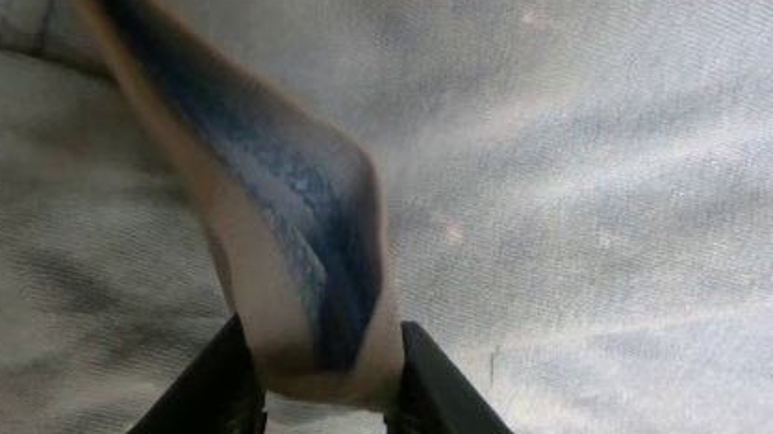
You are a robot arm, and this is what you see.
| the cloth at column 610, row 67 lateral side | Right |
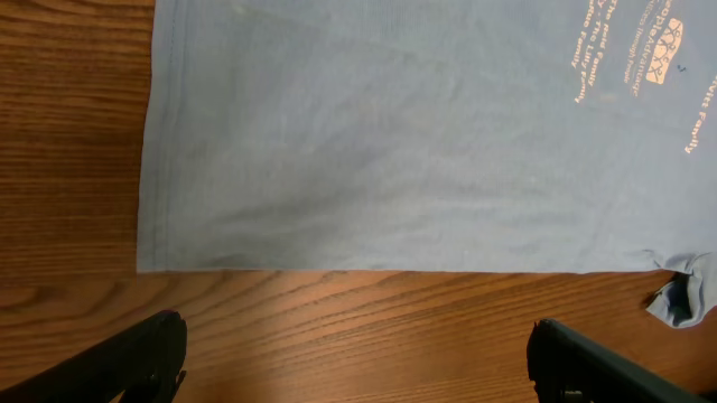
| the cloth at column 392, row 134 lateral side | Right |
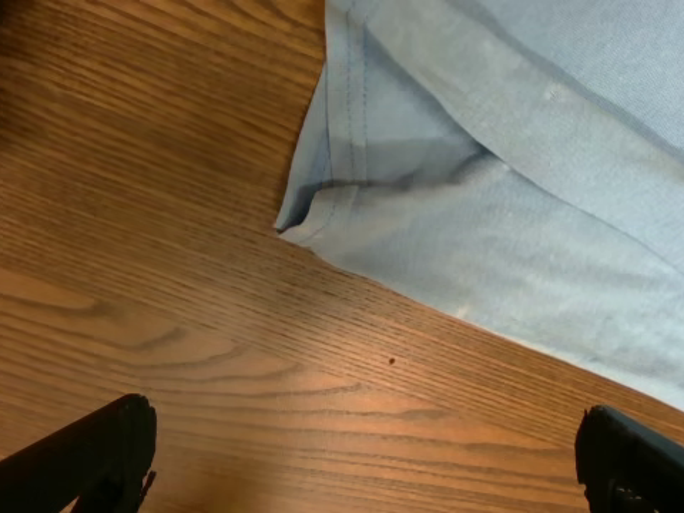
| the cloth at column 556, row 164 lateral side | Right |
